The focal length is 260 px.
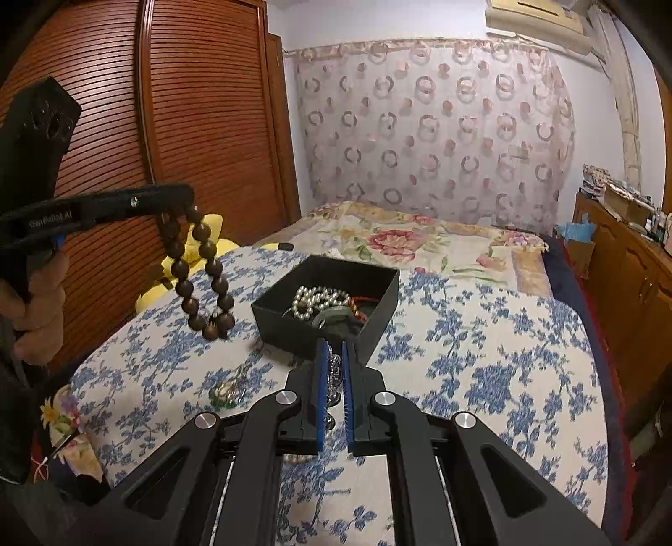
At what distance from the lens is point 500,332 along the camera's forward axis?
269 mm

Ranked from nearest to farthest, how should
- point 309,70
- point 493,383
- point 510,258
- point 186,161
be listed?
point 493,383 < point 186,161 < point 510,258 < point 309,70

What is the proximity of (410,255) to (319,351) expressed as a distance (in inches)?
38.97

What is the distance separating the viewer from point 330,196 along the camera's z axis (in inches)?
90.96

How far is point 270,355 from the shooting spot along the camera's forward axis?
28.4cm

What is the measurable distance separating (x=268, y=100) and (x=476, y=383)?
145.2cm

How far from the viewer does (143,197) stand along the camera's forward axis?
4.45 inches

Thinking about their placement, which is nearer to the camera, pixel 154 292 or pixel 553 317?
pixel 553 317

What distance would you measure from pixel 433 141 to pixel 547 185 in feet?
3.194

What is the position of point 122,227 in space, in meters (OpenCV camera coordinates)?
(-0.730, -0.192, 0.654)

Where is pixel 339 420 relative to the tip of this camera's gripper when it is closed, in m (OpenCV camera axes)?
(0.003, 0.086, 0.080)

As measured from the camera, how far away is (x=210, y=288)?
1.378ft

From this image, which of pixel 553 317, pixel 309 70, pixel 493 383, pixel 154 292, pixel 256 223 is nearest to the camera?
pixel 493 383

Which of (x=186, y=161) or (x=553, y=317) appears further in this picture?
(x=186, y=161)

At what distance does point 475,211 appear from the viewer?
1.804 m

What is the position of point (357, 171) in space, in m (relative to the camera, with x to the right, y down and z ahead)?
(0.192, -0.959, 2.075)

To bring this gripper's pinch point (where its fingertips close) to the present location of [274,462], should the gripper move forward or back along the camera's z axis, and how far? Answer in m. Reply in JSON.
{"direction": "back", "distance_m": 0.075}

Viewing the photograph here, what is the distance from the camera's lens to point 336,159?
6.843 feet

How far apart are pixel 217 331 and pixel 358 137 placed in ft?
7.049

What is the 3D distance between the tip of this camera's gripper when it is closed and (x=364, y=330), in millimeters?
105

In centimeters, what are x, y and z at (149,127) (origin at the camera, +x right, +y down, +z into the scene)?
(-64.5, -54.4, 60.4)

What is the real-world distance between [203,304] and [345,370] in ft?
1.180

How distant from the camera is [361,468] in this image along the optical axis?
168 mm

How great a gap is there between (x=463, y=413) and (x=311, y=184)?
97.51 inches

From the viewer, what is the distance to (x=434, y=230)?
1.230 metres

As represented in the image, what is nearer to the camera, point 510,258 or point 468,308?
point 468,308

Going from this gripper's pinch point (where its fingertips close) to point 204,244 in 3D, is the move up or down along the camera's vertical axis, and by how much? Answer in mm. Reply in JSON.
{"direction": "up", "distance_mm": 63}
